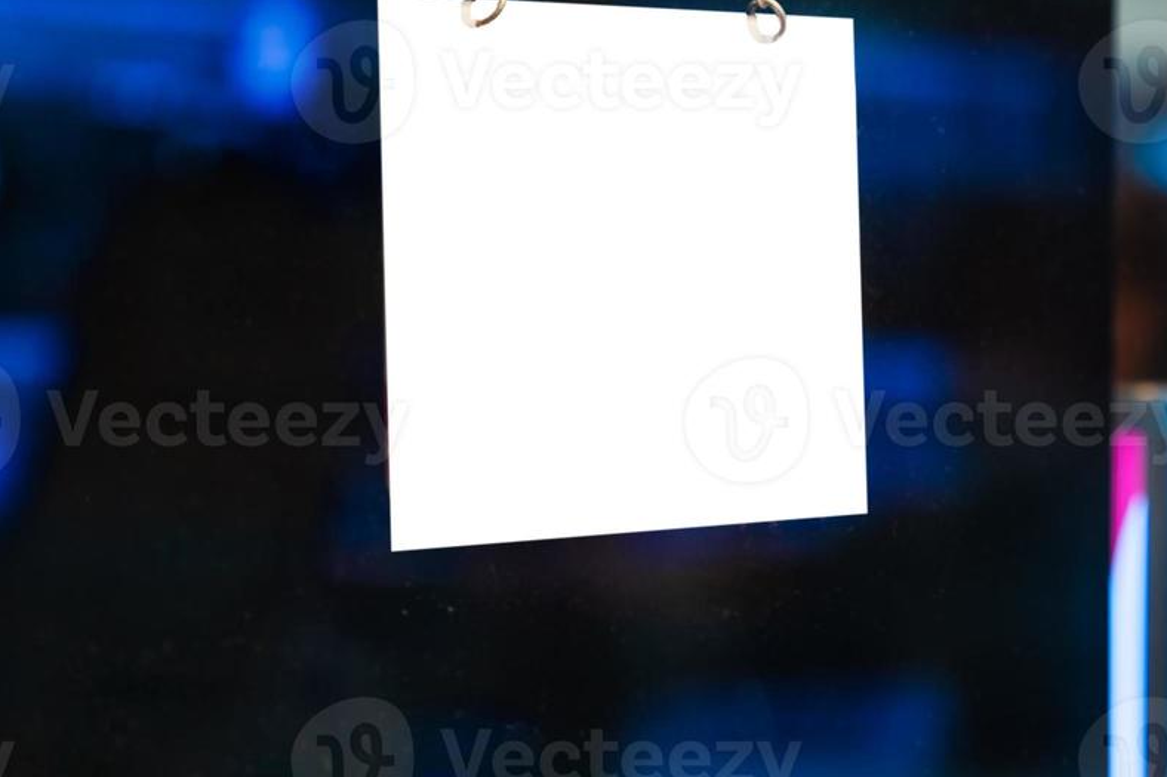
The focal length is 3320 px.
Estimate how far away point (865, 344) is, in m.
0.77
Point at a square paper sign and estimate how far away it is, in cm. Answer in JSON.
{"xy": [616, 271], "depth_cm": 72.5}
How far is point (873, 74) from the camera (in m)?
0.78
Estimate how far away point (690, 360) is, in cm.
73.3
